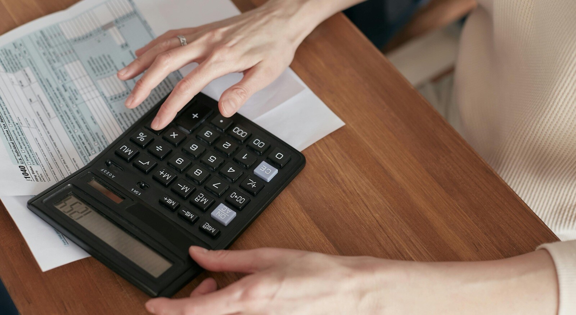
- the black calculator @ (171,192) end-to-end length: 23 cm.
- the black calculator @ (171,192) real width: 16 cm.
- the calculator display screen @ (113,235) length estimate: 12 cm.
